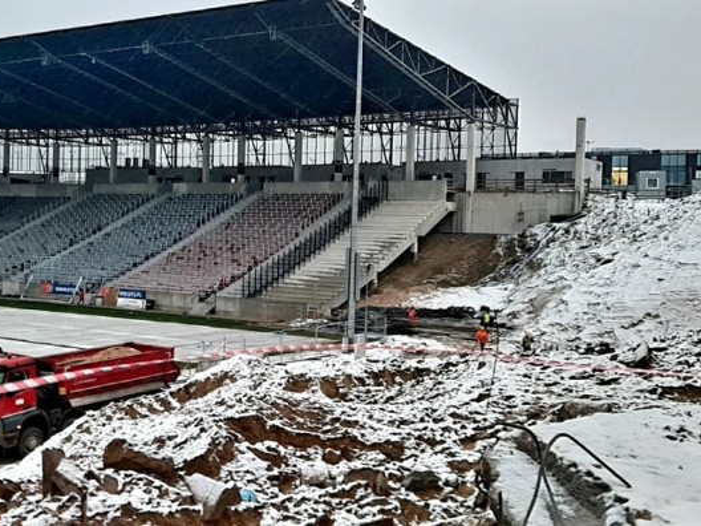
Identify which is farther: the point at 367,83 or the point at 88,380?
the point at 367,83

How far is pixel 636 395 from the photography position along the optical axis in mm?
16714

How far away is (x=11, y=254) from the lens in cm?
5505

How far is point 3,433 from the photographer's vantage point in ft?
46.1

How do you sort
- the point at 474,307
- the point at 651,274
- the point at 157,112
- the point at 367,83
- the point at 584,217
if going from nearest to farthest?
the point at 651,274 < the point at 474,307 < the point at 584,217 < the point at 367,83 < the point at 157,112

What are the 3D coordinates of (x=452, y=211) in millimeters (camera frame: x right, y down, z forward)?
(5386, -2709, 43676)

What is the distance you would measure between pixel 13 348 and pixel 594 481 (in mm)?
22352

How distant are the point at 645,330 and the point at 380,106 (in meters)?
30.3

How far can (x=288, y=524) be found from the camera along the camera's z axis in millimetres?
10051

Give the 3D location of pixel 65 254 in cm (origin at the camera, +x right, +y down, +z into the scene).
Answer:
(-1801, -55, 5249)

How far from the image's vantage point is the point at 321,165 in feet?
199

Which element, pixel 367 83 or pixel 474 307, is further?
pixel 367 83

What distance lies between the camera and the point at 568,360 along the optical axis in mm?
21513

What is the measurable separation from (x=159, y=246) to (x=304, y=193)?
939cm

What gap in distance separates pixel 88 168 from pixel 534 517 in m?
76.0

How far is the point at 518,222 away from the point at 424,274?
674 cm

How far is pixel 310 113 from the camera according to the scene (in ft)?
178

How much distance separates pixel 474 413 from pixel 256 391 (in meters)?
4.19

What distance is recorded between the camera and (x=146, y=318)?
3754 cm

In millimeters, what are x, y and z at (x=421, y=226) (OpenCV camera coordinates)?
(3598, -1848, 41733)

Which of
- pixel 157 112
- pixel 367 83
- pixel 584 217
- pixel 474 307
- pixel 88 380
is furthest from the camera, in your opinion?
pixel 157 112

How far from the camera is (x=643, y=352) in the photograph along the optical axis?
2035 cm
